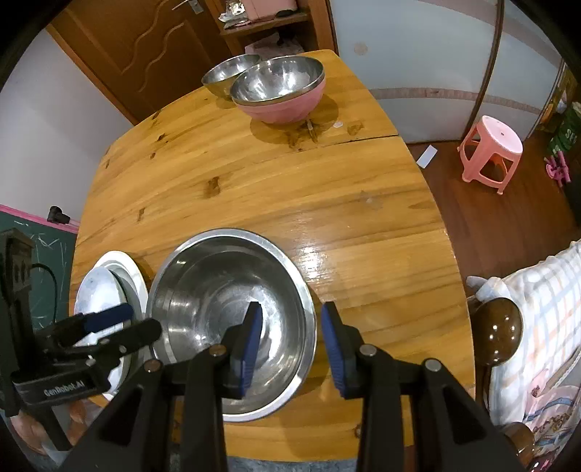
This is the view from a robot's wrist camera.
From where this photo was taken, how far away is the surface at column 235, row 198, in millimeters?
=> 243
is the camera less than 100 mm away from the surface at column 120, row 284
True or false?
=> false
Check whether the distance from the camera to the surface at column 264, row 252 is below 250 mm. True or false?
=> true
